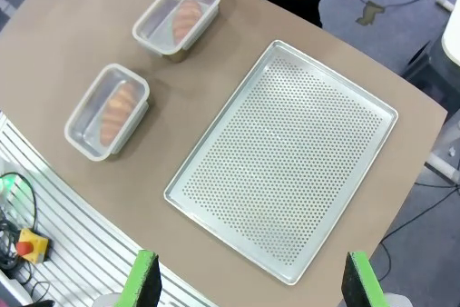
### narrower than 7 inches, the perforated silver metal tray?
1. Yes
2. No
2. No

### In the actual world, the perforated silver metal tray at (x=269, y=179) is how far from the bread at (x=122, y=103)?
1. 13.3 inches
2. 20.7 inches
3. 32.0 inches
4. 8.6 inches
1. 13.3 inches

